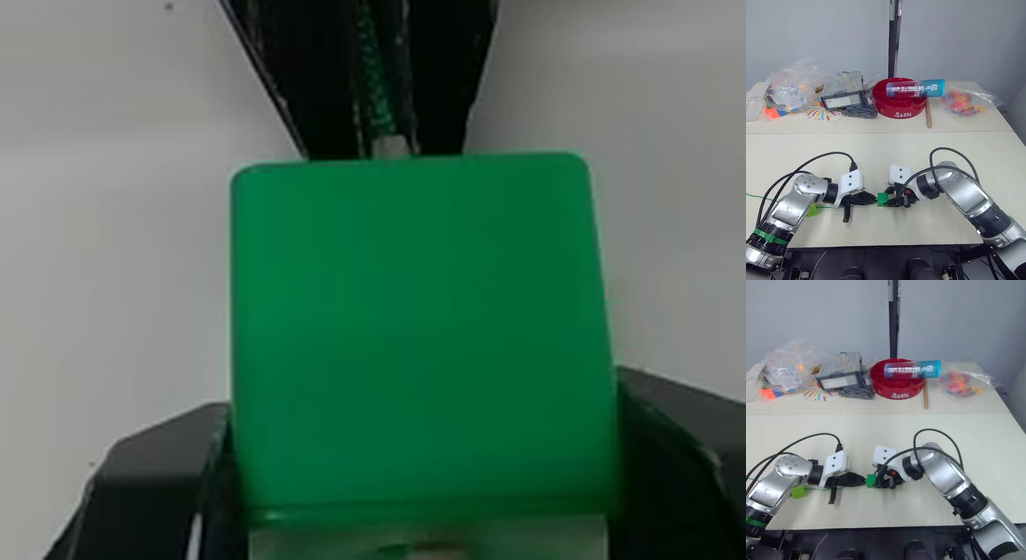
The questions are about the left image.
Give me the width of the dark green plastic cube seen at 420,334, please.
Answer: About 1.0 in.
